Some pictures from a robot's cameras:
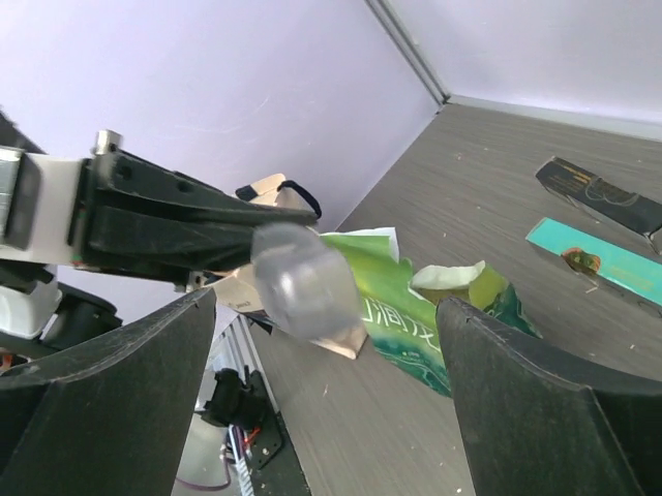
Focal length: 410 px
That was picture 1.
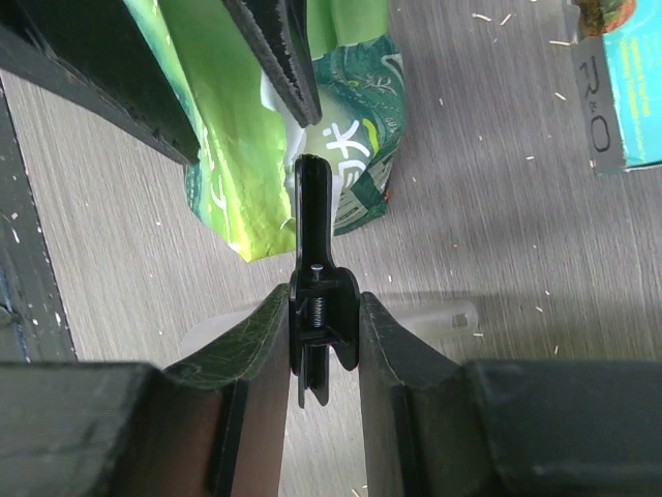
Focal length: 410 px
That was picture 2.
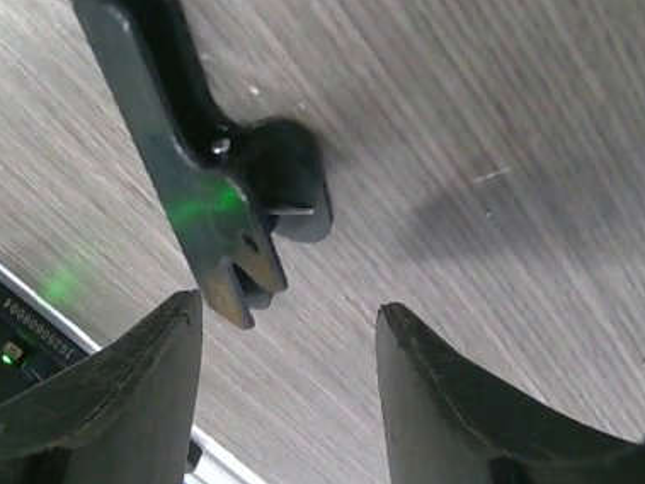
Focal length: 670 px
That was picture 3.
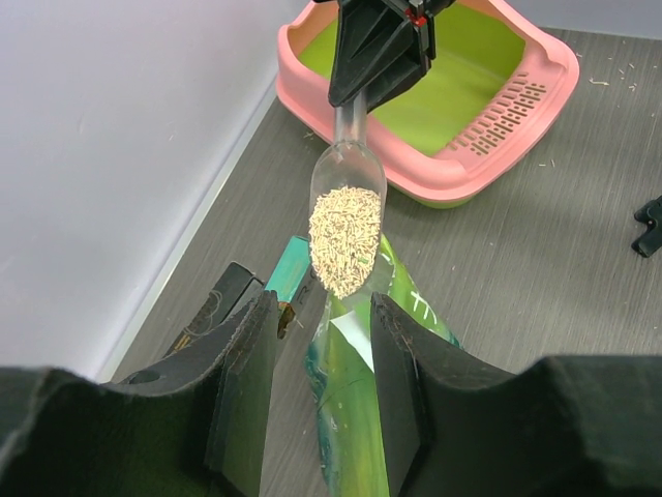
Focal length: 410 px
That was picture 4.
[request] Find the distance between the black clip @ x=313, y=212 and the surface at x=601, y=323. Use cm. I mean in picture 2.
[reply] 27.3 cm.
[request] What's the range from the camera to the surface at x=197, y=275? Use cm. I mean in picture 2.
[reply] 36.6 cm.
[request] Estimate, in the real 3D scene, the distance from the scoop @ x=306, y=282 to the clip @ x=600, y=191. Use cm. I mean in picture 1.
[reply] 47.2 cm.
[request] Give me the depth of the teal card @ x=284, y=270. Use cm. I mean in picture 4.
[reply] 51.8 cm.
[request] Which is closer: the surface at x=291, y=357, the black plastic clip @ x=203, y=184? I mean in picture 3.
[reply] The black plastic clip @ x=203, y=184.
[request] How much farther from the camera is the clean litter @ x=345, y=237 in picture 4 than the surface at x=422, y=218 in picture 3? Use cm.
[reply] 15.2 cm.
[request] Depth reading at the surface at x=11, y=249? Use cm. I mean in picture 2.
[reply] 40.5 cm.
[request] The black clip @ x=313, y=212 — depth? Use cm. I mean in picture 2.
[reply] 13.8 cm.
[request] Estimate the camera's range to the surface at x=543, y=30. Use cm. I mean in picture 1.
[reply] 59.5 cm.
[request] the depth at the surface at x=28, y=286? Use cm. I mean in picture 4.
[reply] 47.1 cm.
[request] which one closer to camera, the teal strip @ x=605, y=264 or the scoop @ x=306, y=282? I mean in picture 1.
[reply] The scoop.
